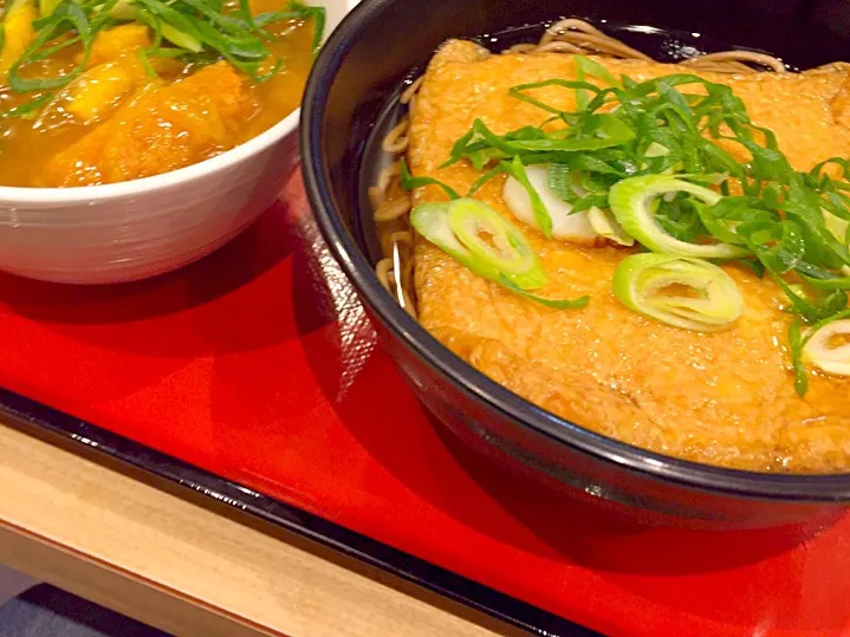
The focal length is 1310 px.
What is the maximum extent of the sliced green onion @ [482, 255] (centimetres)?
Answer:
3.8 cm
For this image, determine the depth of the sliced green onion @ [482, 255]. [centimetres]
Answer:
25.9 cm
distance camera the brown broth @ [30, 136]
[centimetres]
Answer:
28.1 cm
